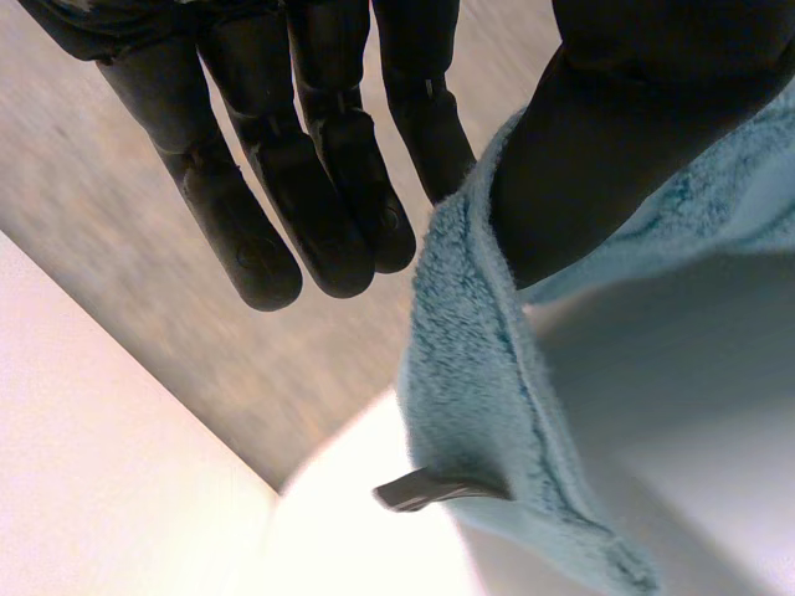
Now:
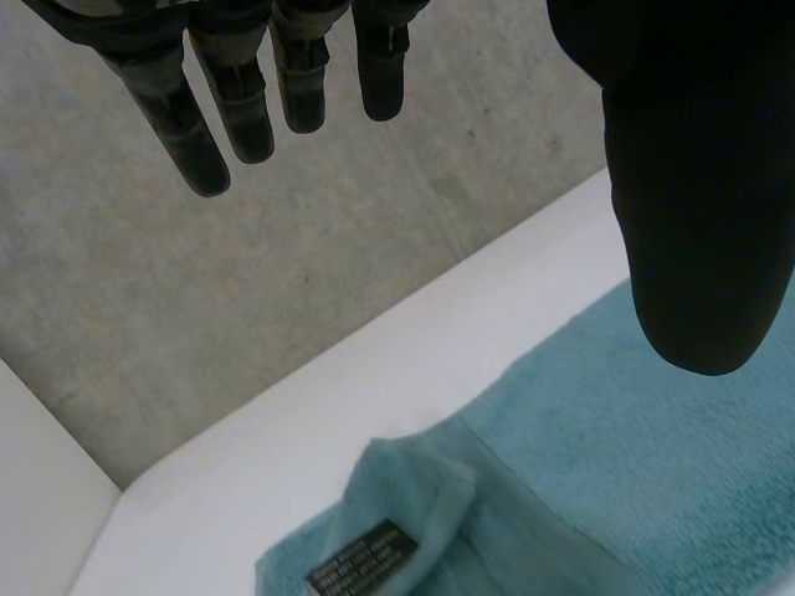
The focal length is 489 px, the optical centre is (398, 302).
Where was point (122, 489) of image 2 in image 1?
[277, 491]
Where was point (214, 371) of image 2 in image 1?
[352, 360]
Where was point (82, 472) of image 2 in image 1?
[239, 477]
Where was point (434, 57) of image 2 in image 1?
out of view
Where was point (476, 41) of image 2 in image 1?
out of view
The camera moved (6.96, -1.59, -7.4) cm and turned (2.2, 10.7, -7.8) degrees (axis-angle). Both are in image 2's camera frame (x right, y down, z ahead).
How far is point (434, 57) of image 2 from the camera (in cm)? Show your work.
Match in image 1: out of view, so can't triangulate
Estimated depth ≈ 66.7 cm
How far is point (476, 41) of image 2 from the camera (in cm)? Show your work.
Match in image 1: out of view, so can't triangulate
Estimated depth ≈ 67.9 cm
